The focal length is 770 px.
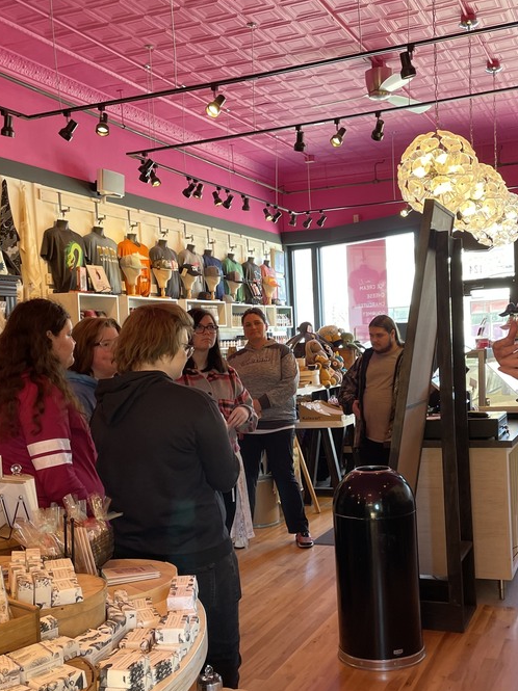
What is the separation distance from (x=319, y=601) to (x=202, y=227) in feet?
23.1

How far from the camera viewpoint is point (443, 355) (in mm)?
3710

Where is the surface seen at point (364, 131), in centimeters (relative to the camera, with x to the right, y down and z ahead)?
(144, -290, 1061)

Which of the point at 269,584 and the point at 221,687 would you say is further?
the point at 269,584

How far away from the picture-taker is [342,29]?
7053mm

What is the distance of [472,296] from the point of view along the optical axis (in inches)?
475

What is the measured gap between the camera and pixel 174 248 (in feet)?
32.3

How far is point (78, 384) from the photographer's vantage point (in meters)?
3.60

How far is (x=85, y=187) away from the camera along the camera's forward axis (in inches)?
328

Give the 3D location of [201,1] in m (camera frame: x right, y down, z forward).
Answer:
(-0.45, -2.71, 6.32)

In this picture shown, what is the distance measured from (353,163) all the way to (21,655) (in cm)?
1149

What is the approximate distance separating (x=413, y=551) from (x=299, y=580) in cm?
149

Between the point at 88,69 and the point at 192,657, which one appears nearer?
the point at 192,657

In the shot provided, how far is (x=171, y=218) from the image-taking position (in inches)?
387

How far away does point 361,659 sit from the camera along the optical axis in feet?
10.7

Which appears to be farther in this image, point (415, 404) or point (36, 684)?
point (415, 404)

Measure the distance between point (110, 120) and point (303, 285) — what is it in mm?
5023

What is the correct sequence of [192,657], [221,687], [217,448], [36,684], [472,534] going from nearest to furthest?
[36,684] → [192,657] → [221,687] → [217,448] → [472,534]

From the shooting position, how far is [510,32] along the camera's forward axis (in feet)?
23.7

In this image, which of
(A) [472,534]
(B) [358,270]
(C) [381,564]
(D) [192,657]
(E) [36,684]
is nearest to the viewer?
(E) [36,684]

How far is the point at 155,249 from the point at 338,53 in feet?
9.72

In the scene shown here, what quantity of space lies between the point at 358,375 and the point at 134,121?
16.7ft

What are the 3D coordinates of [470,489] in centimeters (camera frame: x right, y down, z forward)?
(113, 77, 400)
